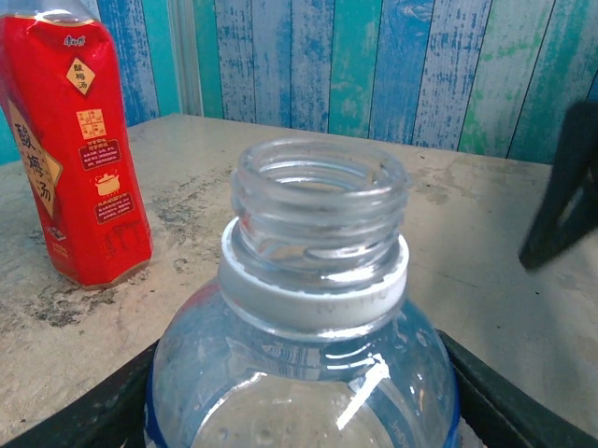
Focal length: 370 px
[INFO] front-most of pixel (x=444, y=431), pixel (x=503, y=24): Pixel (x=444, y=431).
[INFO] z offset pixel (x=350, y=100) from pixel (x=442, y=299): 16.1 inches.
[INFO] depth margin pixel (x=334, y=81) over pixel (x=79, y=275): 16.6 inches.
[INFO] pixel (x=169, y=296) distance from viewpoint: 10.3 inches.
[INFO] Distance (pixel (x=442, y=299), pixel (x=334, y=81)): 20.4 inches.
